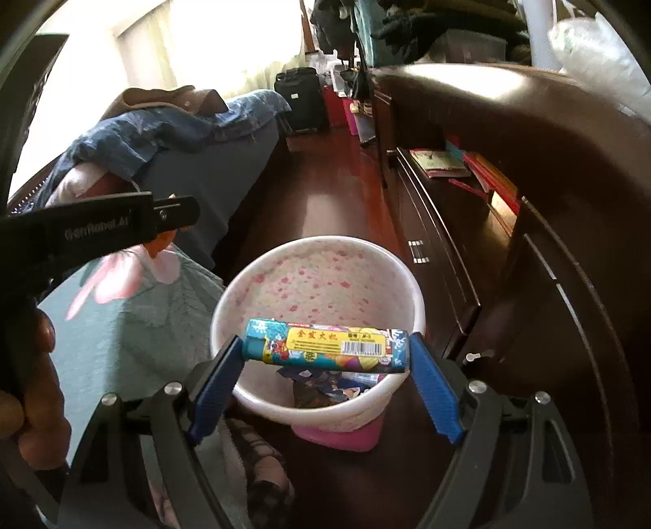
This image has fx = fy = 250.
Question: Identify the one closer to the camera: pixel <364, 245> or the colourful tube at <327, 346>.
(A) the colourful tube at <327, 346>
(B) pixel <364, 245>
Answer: A

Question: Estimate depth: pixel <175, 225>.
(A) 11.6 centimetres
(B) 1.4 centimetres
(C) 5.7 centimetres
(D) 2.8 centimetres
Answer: A

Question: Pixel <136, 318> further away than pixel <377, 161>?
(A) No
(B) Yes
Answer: A

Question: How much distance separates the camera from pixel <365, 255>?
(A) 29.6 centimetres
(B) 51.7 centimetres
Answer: A

